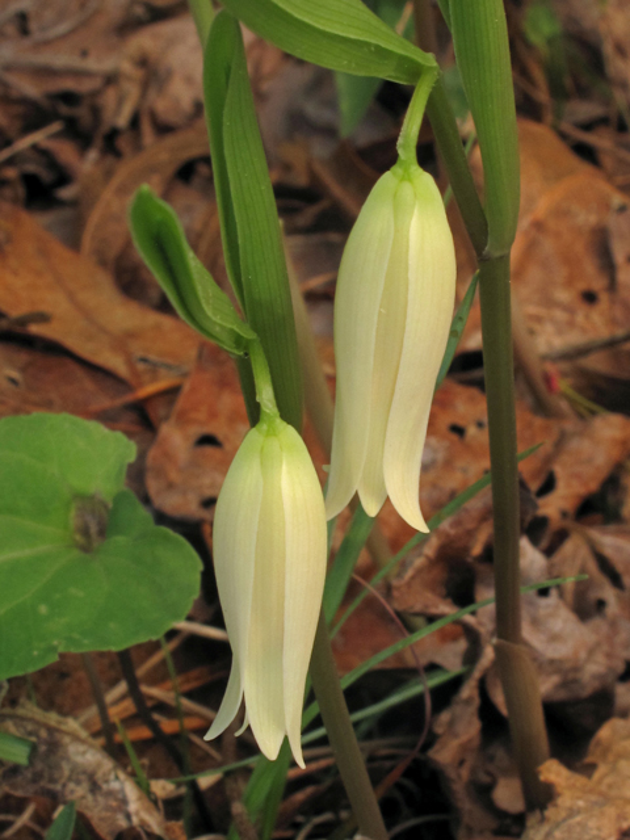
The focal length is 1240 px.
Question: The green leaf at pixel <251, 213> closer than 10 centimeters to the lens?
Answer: yes

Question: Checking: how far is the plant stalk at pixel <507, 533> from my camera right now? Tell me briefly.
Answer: Estimated at 10.4 centimeters.

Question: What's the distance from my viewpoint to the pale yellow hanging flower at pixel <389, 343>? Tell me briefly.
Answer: 8.9 centimeters from the camera.

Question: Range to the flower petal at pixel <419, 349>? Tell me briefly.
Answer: About 8.8 centimeters.

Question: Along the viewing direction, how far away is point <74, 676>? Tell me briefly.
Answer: Somewhere near 14.7 centimeters.

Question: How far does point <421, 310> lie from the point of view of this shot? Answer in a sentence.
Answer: That's 8.8 centimeters.

